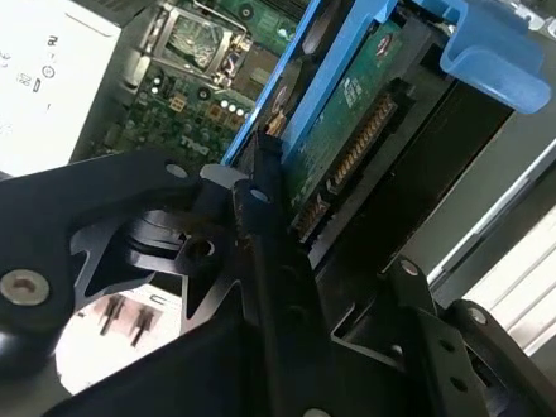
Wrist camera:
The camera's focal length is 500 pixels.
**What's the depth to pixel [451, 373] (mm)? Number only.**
86

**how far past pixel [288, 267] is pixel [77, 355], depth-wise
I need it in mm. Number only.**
517

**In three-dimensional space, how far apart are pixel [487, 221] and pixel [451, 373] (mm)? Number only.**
242

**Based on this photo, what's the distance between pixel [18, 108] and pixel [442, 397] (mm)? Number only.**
273

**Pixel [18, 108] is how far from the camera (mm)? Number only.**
275

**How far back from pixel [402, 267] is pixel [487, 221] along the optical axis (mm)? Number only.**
181

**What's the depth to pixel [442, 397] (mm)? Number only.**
79

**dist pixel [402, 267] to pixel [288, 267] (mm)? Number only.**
45

